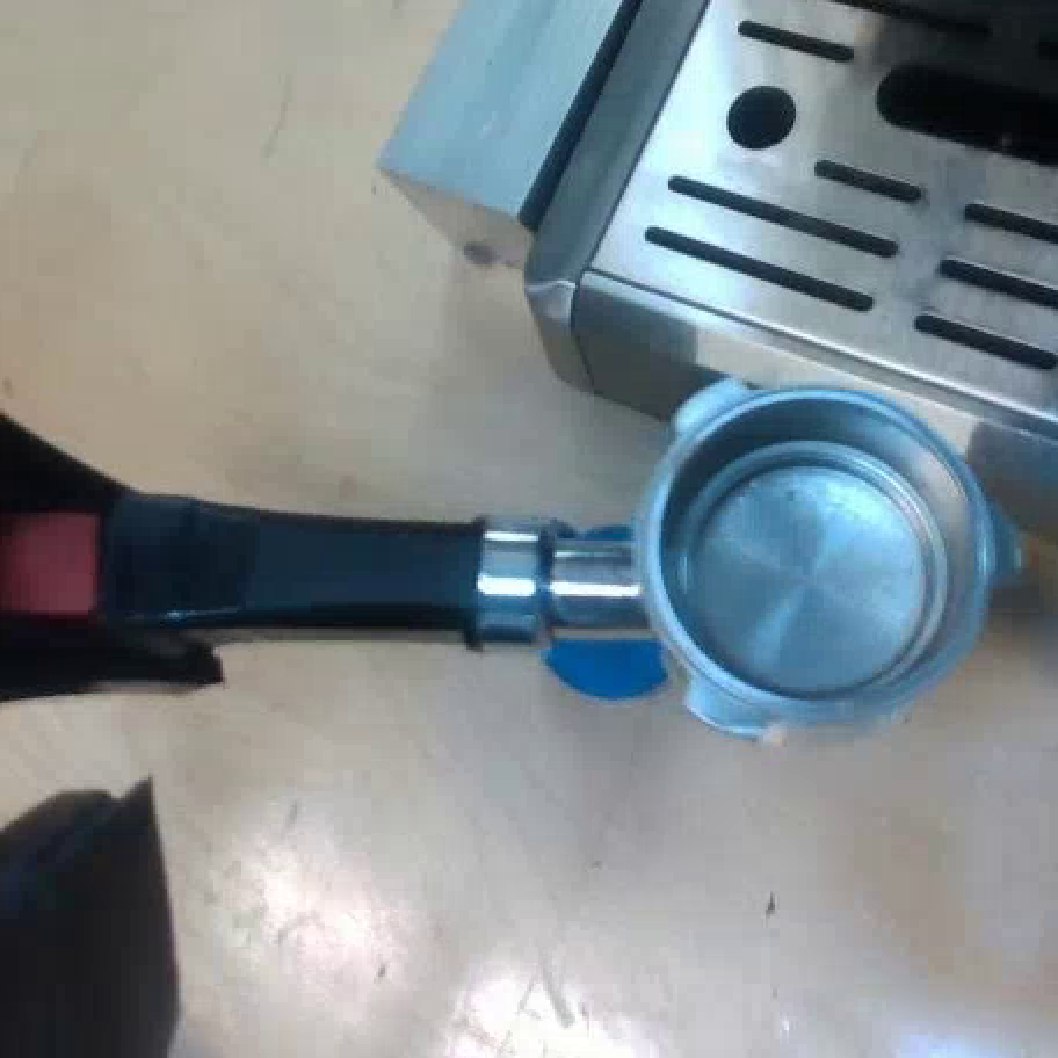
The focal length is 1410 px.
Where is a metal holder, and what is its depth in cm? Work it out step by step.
Pixel: (820, 560)
Endpoints: (114, 508), (998, 579)
Size in the image = sqrt((998 - 114)^2 + (579 - 508)^2) = 887 px
Actual size: about 16.6 cm
Depth = focal length * actual size / size in the image = 1410 * 16.6 / 887 = 26.4 cm
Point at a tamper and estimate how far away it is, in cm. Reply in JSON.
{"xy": [599, 669], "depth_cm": 40.2}
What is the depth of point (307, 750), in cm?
43.8
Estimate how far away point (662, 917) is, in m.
0.40
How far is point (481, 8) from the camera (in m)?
0.42
